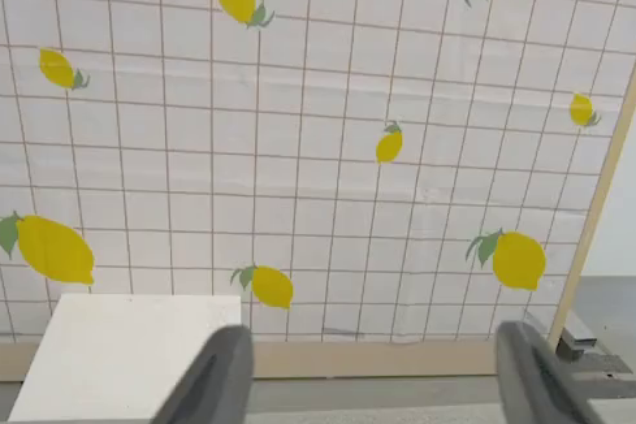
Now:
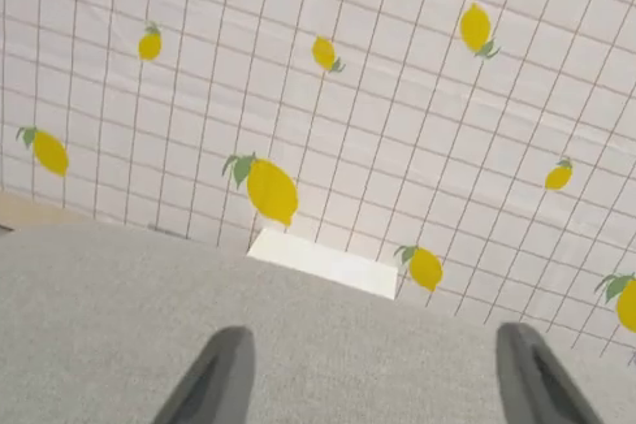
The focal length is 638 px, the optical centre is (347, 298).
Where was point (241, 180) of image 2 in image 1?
[11, 247]
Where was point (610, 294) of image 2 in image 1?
[483, 257]
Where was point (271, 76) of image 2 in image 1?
out of view
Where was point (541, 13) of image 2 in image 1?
out of view
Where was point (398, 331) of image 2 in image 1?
out of view
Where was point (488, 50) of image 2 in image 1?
[260, 16]
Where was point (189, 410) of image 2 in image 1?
on the gripper
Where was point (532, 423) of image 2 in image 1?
on the gripper
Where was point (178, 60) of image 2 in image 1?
out of view
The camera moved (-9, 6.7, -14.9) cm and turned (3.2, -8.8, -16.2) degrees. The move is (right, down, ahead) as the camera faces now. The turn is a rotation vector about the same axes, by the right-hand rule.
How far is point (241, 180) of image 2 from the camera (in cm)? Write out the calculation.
Same point in image 1: (11, 247)
Lens distortion: small
With the camera's turn undone = (11, 247) rotated by (-3.2, 8.8, 16.2) degrees = (148, 212)
Disparity in x = 148 - 241 = -93 px
Pixels from centre = 148 - 347 = -199 px
Depth = (focal length * move right - pixels from centre * move ahead) / disparity = (638 * (-9) - (-199) * (-14.9)) / (-93) = (-5742 - 2965.1) / (-93) = -8707.1 / (-93) = 93.6 cm
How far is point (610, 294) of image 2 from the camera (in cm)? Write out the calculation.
Same point in image 1: (483, 257)
Lens distortion: small
With the camera's turn undone = (483, 257) rotated by (-3.2, 8.8, 16.2) degrees = (590, 347)
Disparity in y = 347 - 294 = 53 px
Pixels from centre = 347 - 298 = 49 px
Depth = (focal length * move down - pixels from centre * move ahead) / disparity = (638 * 6.7 - 49 * (-14.9)) / 53 = (4274.6 - (-730.1)) / 53 = 5004.7 / 53 = 94.4 cm
